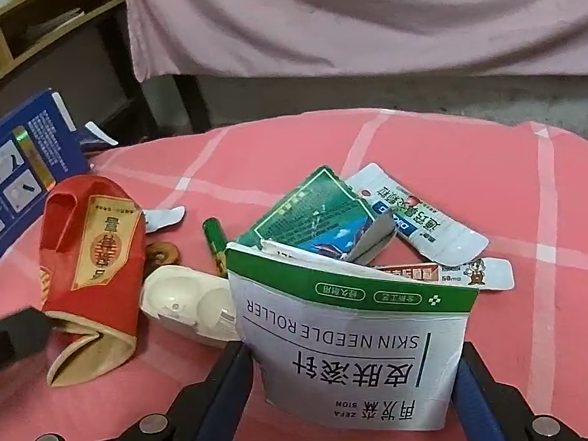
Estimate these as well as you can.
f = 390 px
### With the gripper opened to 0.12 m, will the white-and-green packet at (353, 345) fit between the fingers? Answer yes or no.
Yes.

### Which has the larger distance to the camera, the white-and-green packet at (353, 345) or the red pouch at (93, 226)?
It's the red pouch.

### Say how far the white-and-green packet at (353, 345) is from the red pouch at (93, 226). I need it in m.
I'd say 0.128 m.

